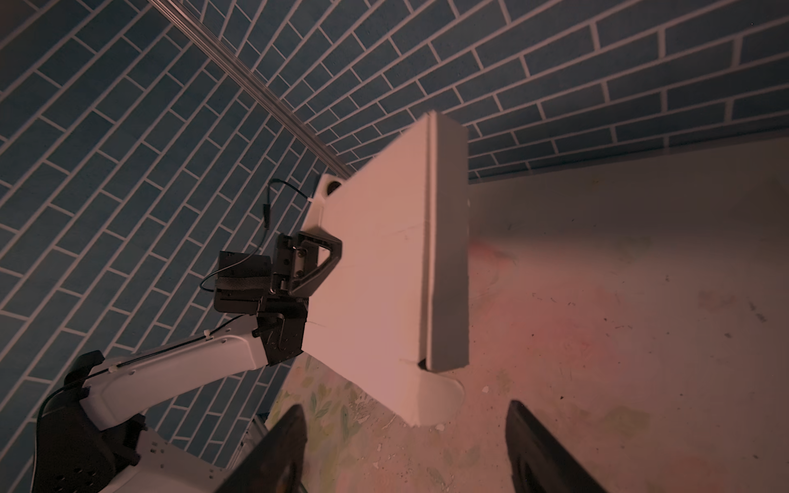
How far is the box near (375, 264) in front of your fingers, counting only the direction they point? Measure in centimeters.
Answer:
11.3
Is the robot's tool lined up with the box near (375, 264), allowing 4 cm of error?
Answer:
yes
